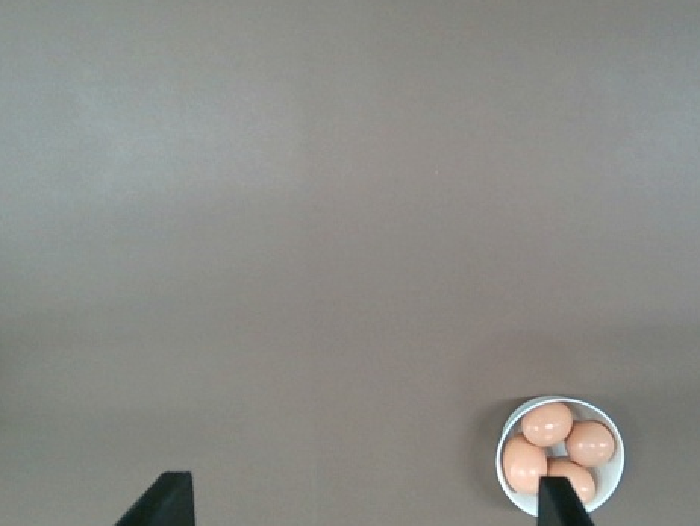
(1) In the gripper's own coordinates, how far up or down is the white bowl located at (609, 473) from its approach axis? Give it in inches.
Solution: Down 6.6 in.
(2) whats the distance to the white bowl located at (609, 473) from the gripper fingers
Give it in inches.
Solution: About 17.4 in.
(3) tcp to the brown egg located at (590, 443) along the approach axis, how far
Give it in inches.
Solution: About 13.9 in.
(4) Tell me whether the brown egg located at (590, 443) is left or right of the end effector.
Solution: Right.
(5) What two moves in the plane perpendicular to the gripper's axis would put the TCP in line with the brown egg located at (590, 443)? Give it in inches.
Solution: Right 7.0 in / down 5.3 in.
